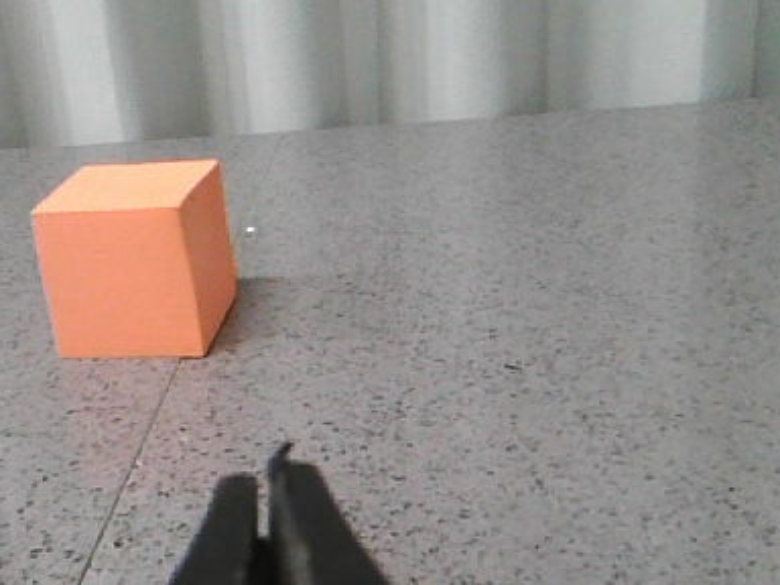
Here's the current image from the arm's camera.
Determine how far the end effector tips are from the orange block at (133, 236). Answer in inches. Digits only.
10.5
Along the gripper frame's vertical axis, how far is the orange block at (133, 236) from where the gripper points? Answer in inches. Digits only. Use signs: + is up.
-1.9
